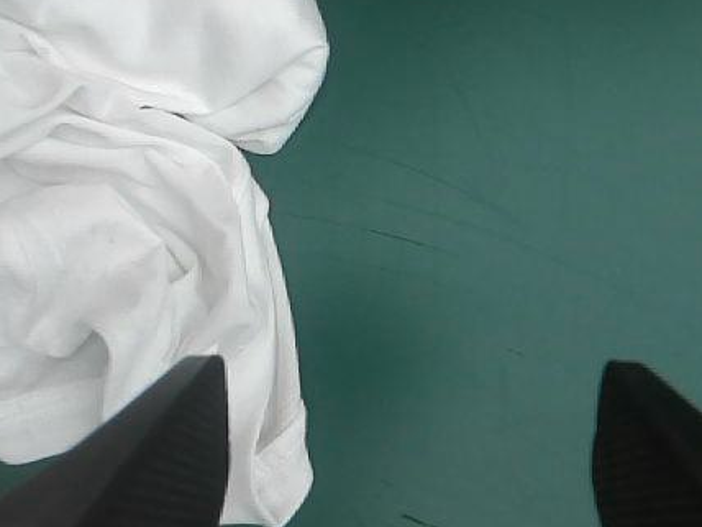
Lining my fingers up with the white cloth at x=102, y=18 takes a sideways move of 10.7 cm left.
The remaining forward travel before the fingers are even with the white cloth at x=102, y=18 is 18.6 cm.
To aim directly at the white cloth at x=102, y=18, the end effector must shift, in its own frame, up.
